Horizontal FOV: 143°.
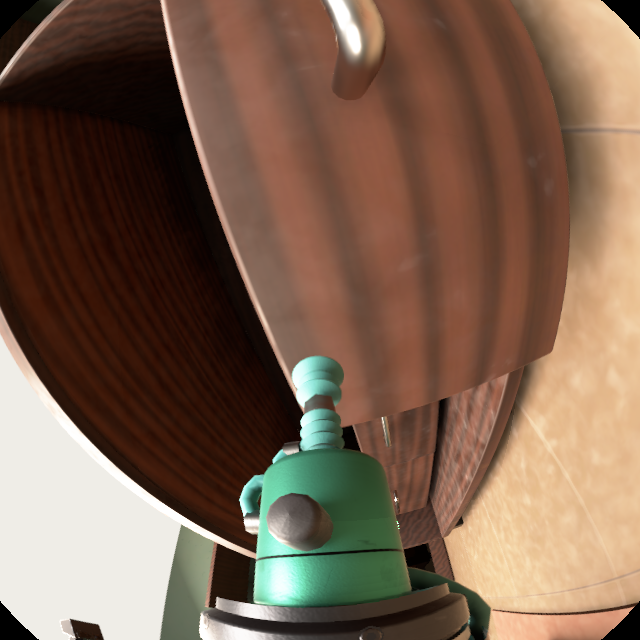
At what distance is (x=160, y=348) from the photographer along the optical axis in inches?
24.47

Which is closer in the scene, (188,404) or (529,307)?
(529,307)

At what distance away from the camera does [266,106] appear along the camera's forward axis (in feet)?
0.30

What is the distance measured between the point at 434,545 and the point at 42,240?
8.201ft

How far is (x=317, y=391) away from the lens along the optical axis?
10.5cm

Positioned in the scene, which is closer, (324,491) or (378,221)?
(324,491)

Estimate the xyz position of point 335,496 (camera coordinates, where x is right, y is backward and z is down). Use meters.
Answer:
(0.004, -0.051, 0.042)

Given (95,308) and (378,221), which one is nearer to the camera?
(378,221)

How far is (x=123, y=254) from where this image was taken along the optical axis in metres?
0.53

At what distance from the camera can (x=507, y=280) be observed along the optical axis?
0.14 m

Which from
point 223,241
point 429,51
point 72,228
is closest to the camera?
point 429,51

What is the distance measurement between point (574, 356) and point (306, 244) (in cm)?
44.7

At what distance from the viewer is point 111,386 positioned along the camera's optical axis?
1.356ft

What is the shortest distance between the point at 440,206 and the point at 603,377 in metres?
0.38

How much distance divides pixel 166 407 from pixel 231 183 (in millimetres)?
664

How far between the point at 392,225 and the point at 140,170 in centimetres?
92.8

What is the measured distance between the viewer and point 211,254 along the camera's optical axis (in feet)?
3.60

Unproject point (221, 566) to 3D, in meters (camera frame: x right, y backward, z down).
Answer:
(-0.908, -1.457, 2.272)

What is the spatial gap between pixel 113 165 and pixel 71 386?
2.027 feet

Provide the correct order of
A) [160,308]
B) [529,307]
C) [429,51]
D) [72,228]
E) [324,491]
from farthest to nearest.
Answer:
[160,308], [72,228], [529,307], [429,51], [324,491]

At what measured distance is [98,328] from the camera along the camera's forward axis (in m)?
0.41

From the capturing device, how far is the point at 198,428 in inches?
26.76

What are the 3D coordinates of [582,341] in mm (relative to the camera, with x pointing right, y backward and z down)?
(398, -242, 33)
